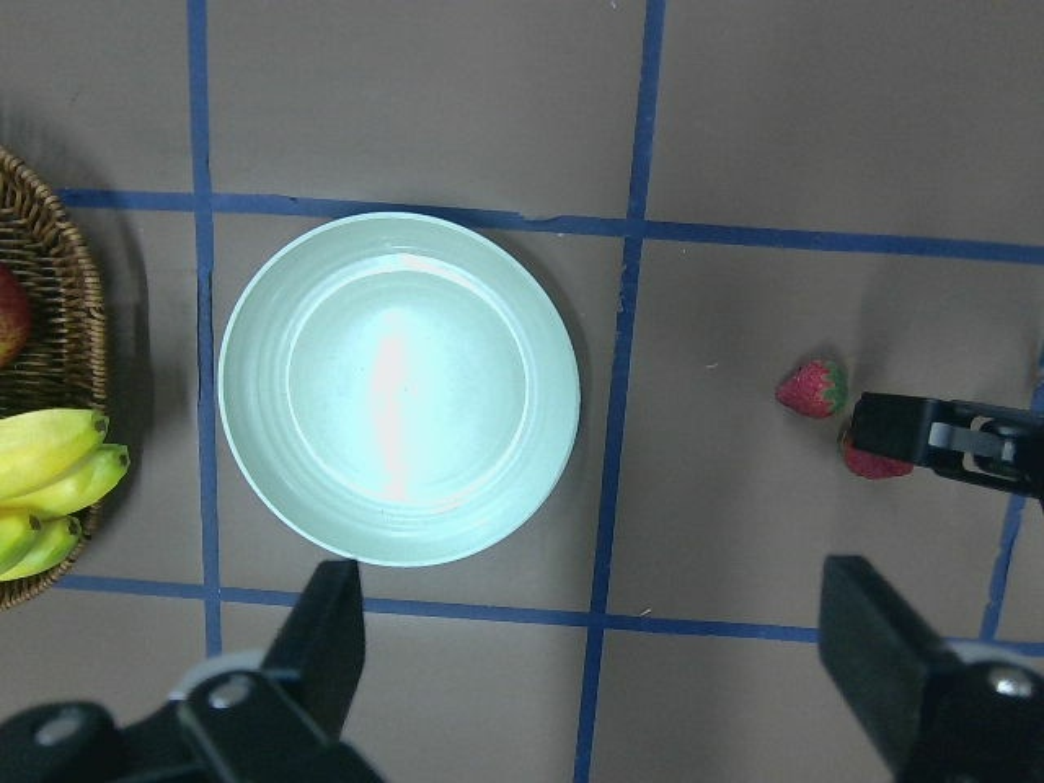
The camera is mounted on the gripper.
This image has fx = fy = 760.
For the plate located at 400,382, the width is 19.8 centimeters.
